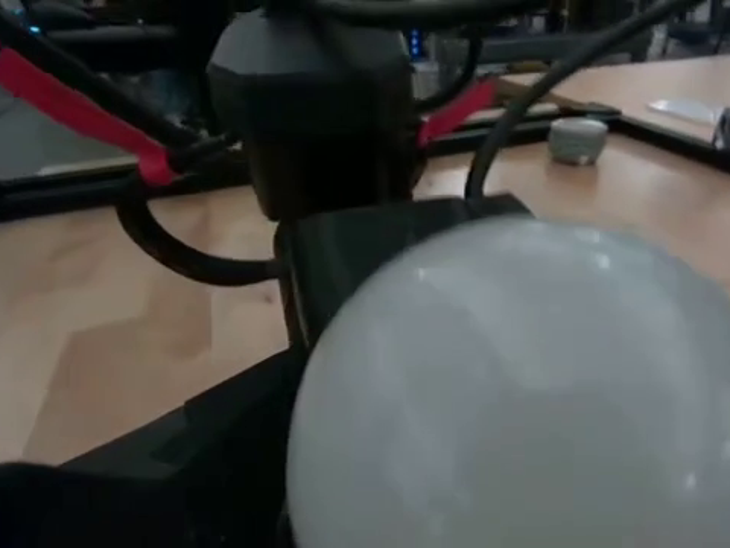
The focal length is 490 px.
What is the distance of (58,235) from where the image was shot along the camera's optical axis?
482 mm

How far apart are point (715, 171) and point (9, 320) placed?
2.082 feet

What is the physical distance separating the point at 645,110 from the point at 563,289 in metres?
0.79

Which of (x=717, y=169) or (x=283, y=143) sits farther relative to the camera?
(x=717, y=169)

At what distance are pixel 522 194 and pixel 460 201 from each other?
38.3 cm

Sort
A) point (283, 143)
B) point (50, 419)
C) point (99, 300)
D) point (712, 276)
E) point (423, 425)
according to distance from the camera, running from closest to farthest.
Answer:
point (423, 425)
point (283, 143)
point (50, 419)
point (712, 276)
point (99, 300)

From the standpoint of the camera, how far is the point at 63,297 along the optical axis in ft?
1.24

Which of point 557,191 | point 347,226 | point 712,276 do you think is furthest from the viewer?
point 557,191

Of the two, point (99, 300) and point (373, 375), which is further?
point (99, 300)

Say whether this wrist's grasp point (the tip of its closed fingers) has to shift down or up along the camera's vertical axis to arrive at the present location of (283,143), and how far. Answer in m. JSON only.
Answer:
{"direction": "up", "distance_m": 0.058}

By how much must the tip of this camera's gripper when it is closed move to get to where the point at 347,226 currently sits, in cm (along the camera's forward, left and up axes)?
(0.2, 2.3, 3.0)

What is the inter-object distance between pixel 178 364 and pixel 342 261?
0.739 ft

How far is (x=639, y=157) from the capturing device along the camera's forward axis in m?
0.53

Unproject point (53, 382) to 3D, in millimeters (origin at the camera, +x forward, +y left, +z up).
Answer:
(295, 177, -62)

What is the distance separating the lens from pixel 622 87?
2.785 feet

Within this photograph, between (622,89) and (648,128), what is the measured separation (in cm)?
32.1

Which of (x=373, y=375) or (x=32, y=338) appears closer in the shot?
(x=373, y=375)

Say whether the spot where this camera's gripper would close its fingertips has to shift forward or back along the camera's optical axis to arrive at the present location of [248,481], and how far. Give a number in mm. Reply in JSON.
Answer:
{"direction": "back", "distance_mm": 29}

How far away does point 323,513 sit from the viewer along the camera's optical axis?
0.06 metres

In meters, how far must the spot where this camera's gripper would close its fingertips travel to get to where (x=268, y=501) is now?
0.05

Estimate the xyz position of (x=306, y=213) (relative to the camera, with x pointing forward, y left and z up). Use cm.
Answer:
(17.2, 2.0, 2.1)

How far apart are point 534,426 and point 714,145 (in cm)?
58.9

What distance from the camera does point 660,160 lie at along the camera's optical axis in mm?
522

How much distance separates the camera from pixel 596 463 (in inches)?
1.96

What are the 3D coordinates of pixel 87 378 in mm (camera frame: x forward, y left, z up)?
(295, 158, -60)

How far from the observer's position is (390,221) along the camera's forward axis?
0.11m

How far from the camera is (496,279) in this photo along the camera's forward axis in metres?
0.06
